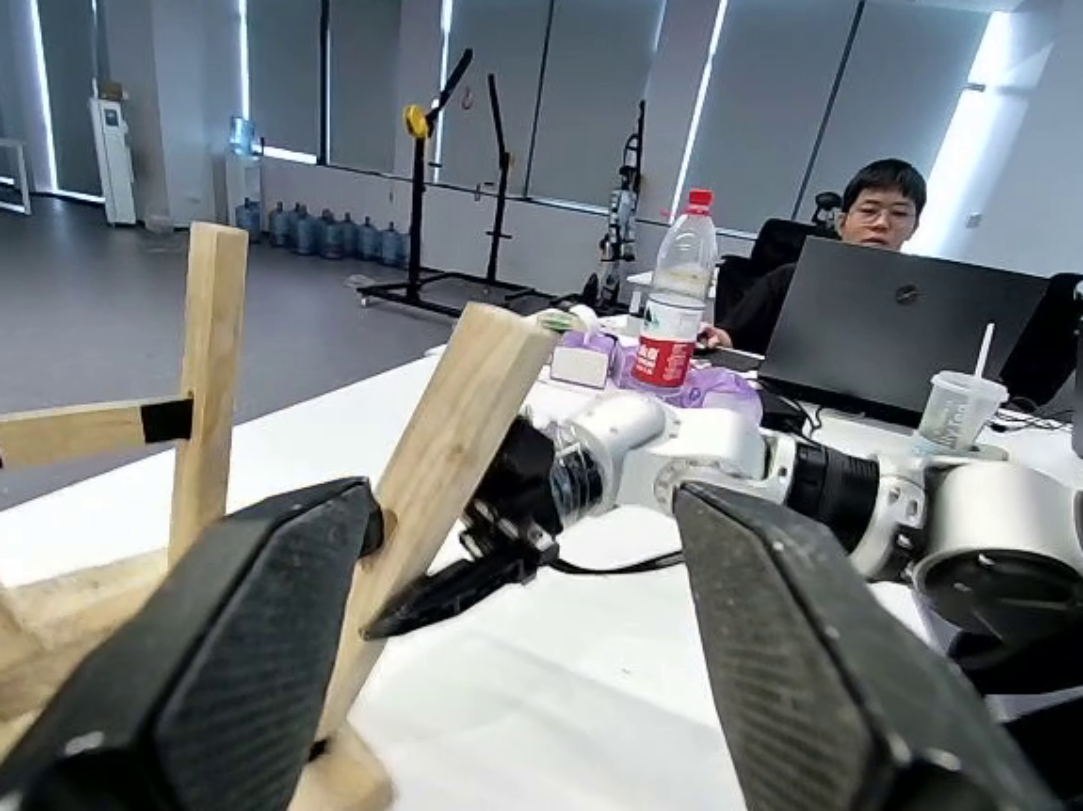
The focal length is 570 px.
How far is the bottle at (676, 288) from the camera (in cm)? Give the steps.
Physical span ≈ 7.9 cm
Endpoints: (653, 283), (706, 295)
Span in pixels = √((706 - 653)² + (295 - 283)²) = 54 px
Distance = focal length · physical span / span in pixels = 570 · 7.9 / 54 = 83.4 cm
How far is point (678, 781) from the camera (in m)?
0.326
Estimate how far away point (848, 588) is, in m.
0.063
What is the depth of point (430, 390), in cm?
22.5
